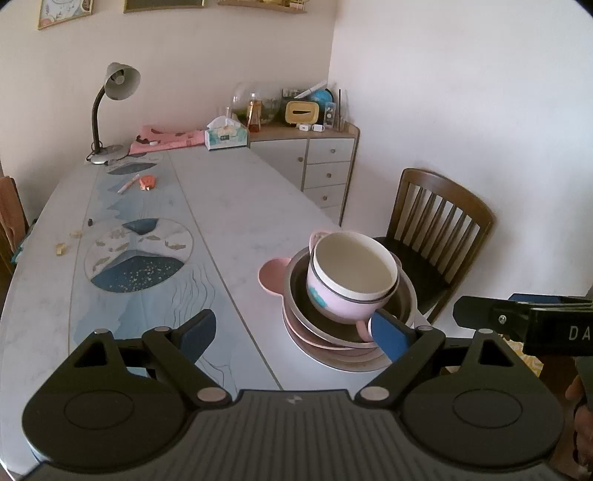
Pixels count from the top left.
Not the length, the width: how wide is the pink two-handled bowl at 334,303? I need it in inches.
Something like 4.6 inches.
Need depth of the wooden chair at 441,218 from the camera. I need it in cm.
Roughly 105.8 centimeters.
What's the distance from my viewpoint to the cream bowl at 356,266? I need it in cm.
It's 35.0 centimeters away.
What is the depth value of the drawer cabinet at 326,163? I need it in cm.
Estimated at 137.5 centimeters.
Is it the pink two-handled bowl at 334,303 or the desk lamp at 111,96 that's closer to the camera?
The pink two-handled bowl, I think.
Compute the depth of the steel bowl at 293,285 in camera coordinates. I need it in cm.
36.6 centimeters or so.
